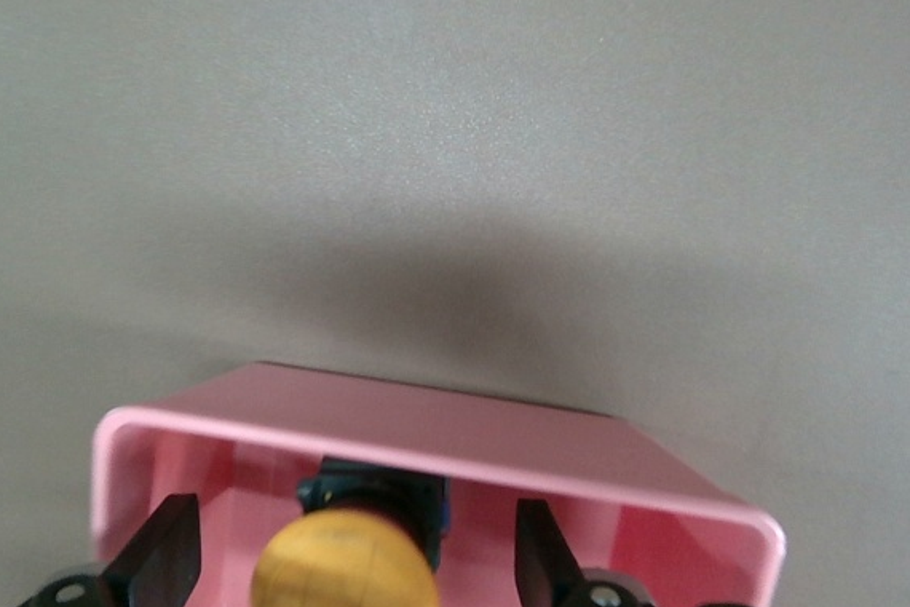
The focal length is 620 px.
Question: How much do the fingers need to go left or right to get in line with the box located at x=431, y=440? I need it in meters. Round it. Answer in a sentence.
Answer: Seen from the wrist camera, the box located at x=431, y=440 is offset from the fingertips by 0.02m right.

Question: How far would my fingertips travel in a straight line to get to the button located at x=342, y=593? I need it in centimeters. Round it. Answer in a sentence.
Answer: Measured from the fingertips, the button located at x=342, y=593 is 4cm away.

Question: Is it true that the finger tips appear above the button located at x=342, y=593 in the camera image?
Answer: Yes.

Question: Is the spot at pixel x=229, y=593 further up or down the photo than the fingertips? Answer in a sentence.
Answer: The spot at pixel x=229, y=593 is further down in the photo.

